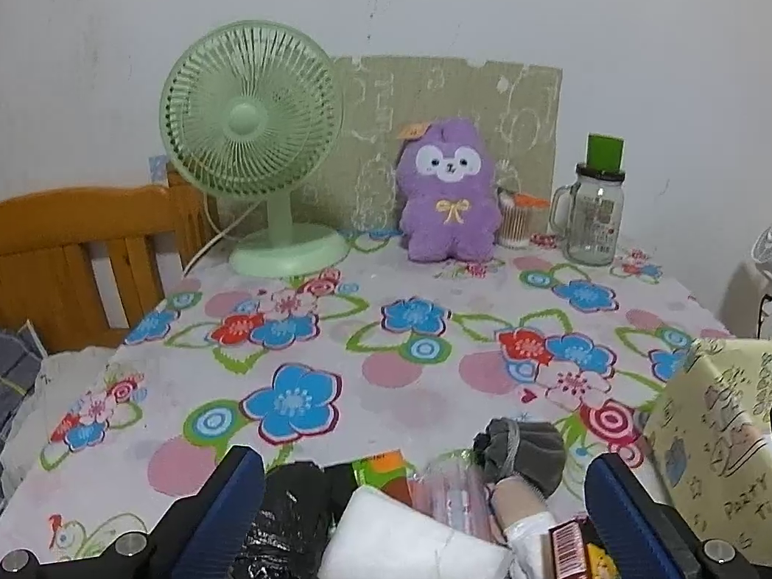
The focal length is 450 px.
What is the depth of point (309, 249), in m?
0.588
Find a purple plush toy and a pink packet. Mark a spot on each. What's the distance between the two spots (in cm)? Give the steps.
Purple plush toy: at (450, 189), depth ≈ 58.2 cm
Pink packet: at (453, 492), depth ≈ 26.5 cm
Offset in the image plane ≈ 28.5 cm
Depth offset = 58.2 - 26.5 = 31.7 cm
Total distance = √(offset in the image plane² + depth offset²) = √(28.5² + 31.7²) = 42.6 cm
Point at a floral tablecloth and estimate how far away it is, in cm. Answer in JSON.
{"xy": [343, 373], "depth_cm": 38.8}
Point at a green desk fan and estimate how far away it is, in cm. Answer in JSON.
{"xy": [255, 144], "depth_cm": 43.6}
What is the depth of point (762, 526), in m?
0.158
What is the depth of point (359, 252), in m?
0.636
